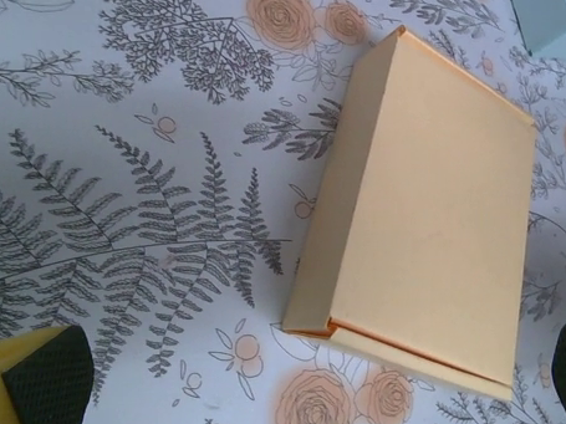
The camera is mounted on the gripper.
Is the box at x=436, y=207 at a distance of less than 30 cm from the tips of the gripper fingers? True or false?
Answer: True.
